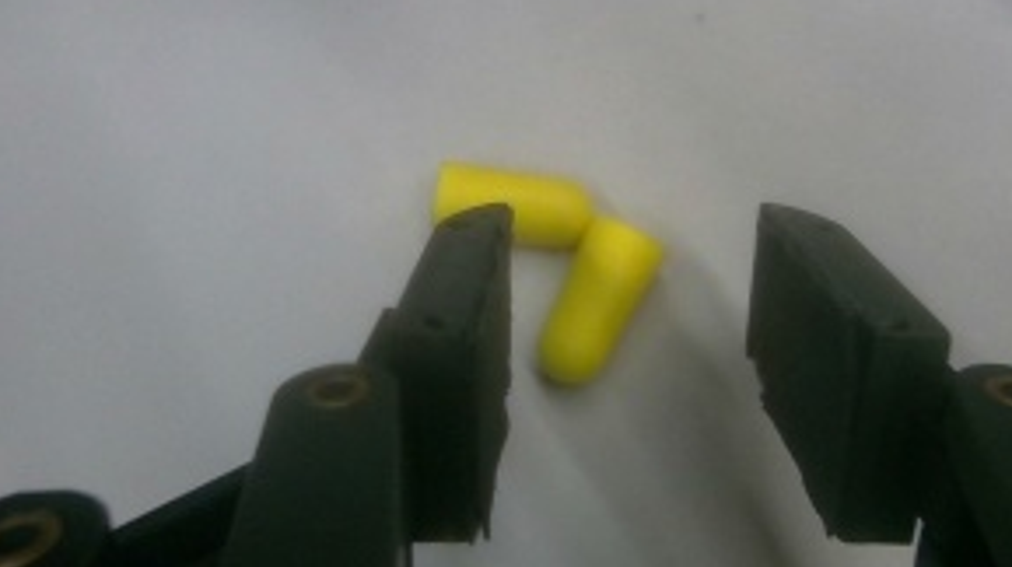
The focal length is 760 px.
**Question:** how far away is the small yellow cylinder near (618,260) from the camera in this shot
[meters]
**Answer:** I'd estimate 0.116m.

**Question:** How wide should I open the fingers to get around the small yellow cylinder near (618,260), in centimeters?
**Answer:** Approximately 1.1cm.

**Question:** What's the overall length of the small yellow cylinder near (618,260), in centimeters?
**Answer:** 2.6cm or so.

